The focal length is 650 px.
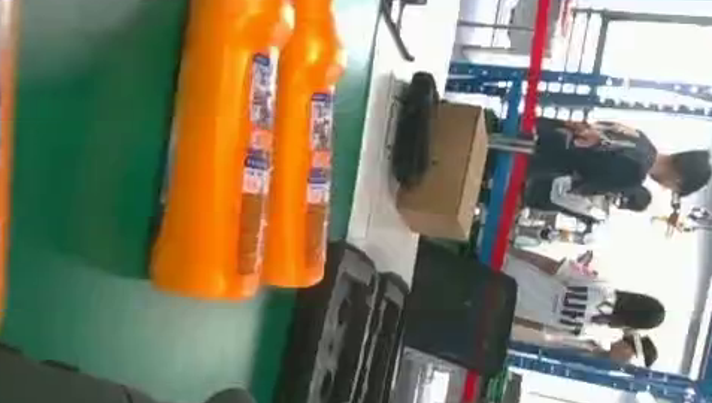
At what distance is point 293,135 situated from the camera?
562 millimetres

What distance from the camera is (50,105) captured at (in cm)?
35.8

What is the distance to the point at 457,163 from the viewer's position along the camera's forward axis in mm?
1157

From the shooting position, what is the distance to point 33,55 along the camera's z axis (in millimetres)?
343

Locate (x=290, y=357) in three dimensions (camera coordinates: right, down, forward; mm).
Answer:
(-77, 184, 743)

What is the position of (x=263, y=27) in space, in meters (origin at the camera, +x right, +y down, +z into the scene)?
(-0.065, -0.120, 0.462)

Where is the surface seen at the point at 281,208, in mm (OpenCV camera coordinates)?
(-65, 7, 562)

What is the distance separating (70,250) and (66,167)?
0.167 ft

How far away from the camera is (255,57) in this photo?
46.2cm

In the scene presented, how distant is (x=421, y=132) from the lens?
1.037 meters

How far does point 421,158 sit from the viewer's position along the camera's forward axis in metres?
1.044

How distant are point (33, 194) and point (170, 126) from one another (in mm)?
142

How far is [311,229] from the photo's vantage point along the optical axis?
0.584 metres

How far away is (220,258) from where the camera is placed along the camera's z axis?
17.75 inches
